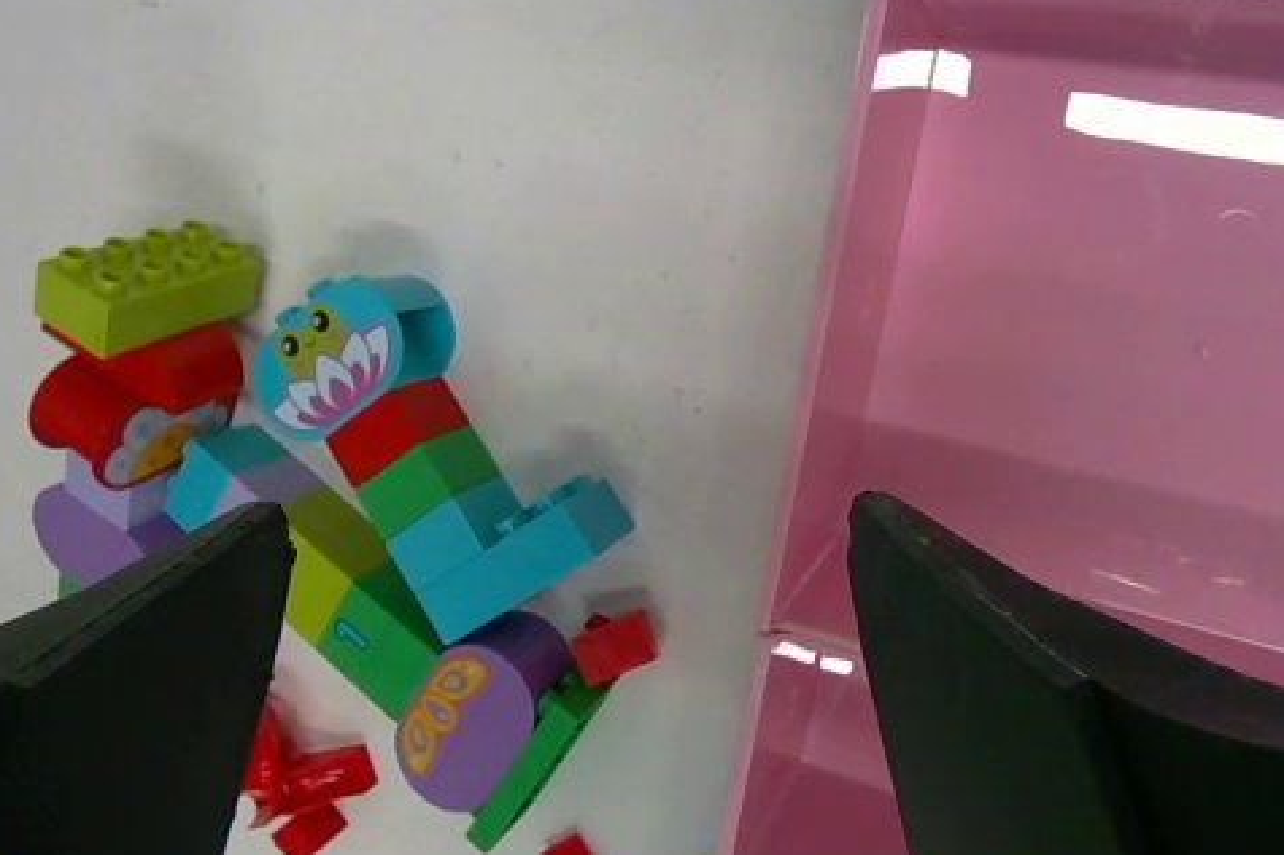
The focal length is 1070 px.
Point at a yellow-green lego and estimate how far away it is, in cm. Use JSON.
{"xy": [122, 295], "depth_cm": 32.2}
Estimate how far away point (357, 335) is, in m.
0.33
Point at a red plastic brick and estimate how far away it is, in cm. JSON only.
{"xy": [416, 414], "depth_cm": 33.4}
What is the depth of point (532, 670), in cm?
33.1
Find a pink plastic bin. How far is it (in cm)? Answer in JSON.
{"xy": [1142, 314], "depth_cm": 26.7}
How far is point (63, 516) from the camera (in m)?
0.39
